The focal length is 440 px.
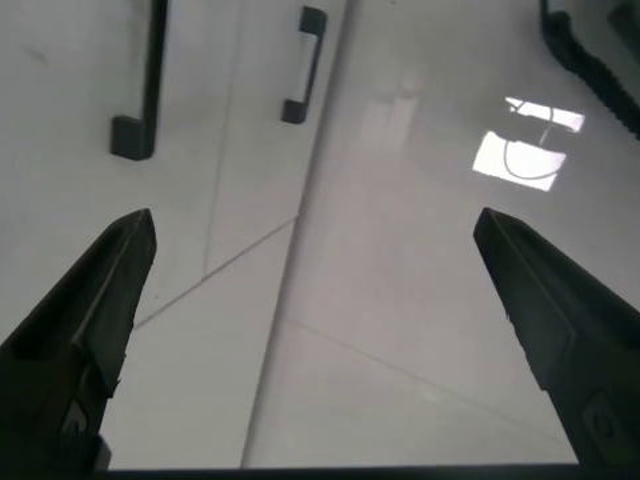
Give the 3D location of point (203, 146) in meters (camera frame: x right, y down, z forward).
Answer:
(-0.088, -0.070, 0.317)

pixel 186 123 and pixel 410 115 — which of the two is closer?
pixel 186 123

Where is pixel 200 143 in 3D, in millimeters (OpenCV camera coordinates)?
(-89, -71, 313)

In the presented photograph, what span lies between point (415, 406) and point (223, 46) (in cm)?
64.4

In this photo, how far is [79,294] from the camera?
86mm

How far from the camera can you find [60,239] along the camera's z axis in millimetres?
224

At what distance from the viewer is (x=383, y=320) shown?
2.336 feet

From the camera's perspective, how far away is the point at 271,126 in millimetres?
404

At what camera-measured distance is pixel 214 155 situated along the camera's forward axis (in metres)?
0.335

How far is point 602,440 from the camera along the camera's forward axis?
0.272ft

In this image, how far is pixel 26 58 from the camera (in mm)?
176

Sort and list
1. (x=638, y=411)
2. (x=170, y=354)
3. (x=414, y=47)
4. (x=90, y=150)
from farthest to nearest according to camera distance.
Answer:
(x=414, y=47) → (x=170, y=354) → (x=90, y=150) → (x=638, y=411)

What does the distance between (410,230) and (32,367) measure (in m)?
0.614

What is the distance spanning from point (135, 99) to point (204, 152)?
0.085 m

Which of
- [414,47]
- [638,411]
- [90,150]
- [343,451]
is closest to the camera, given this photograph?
[638,411]

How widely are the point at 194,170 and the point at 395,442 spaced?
0.653 meters

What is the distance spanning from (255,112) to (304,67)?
92mm

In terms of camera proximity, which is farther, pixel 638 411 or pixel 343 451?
pixel 343 451

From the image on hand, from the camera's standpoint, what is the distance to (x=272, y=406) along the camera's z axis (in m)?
0.841

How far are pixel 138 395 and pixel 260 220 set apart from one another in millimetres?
205

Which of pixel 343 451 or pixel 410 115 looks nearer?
pixel 410 115

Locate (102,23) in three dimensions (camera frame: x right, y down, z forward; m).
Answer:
(-0.108, -0.107, 0.205)

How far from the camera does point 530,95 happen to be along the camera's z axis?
1.829ft
